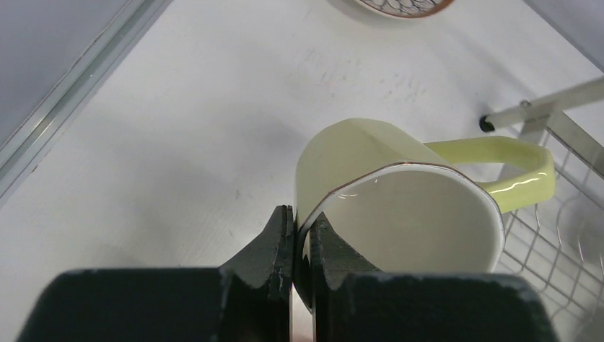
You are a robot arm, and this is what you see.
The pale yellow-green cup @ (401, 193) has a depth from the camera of 15 centimetres.
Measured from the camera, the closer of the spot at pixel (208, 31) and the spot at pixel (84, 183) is the spot at pixel (84, 183).
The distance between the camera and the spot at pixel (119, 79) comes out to 30 centimetres.
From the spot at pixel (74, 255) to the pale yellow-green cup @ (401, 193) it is 28 centimetres.
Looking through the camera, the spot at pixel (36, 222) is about 27 centimetres away.
